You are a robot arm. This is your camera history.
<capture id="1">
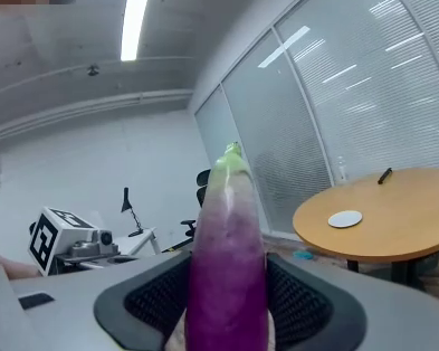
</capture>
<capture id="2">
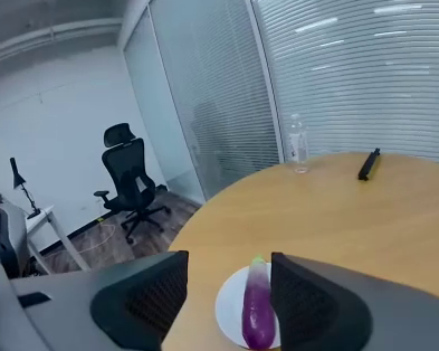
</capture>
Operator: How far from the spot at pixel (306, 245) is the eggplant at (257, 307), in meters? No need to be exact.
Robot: 0.2 m
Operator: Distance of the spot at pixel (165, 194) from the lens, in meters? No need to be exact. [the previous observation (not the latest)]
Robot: 3.1 m
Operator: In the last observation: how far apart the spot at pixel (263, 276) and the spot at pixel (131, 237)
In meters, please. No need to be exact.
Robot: 2.1 m
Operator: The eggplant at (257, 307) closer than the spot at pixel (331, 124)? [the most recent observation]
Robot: Yes
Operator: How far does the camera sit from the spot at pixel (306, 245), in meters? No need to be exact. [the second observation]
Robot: 0.3 m
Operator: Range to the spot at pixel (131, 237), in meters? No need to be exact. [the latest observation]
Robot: 1.9 m
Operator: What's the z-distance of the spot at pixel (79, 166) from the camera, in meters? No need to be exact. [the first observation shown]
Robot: 2.5 m
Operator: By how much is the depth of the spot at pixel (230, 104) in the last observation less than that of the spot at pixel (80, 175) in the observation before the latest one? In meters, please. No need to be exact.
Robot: 1.4 m
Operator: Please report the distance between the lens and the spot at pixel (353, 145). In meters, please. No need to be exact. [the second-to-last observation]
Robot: 1.1 m
